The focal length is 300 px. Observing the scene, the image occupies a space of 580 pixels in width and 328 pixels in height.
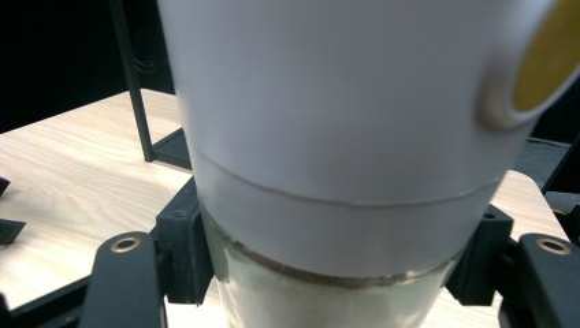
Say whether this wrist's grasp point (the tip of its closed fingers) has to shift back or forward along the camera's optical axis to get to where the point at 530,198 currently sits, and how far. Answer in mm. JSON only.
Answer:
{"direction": "forward", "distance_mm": 272}

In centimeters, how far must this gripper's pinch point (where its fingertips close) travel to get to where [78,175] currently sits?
39.3

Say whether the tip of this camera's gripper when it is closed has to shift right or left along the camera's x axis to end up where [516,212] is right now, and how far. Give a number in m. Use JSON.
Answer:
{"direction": "right", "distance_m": 0.267}

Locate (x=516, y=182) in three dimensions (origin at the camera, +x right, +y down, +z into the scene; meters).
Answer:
(0.320, 0.026, 0.416)

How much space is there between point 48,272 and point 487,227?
0.33 meters

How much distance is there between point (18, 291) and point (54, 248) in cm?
4.7

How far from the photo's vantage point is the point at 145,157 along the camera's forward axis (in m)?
0.42

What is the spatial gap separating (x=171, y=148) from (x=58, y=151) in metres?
0.17

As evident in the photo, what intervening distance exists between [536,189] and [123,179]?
0.55 metres

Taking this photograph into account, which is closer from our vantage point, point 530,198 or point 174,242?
point 174,242

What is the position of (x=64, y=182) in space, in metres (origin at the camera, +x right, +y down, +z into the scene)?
(-0.282, 0.024, 0.370)

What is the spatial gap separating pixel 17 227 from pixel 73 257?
65 millimetres

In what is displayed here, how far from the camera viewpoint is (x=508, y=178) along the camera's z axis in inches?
16.70

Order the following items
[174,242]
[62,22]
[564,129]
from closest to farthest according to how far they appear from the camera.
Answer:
[174,242] → [62,22] → [564,129]

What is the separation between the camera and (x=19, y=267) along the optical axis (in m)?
0.26

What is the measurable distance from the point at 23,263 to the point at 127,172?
0.15 m

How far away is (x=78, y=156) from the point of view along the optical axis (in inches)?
16.73

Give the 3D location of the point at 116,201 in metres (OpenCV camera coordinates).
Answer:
(-0.201, 0.044, 0.345)

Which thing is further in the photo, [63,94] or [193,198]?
[63,94]

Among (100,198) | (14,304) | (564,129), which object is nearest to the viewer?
(14,304)

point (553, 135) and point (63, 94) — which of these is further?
point (553, 135)

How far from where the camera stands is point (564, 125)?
187.2cm

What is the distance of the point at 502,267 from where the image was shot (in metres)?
0.07

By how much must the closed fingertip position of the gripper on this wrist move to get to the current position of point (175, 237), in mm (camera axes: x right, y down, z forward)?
(-35, 10, -44)

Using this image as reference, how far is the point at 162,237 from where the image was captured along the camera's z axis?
6.9 cm

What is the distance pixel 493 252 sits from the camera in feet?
0.23

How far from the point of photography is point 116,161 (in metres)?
0.42
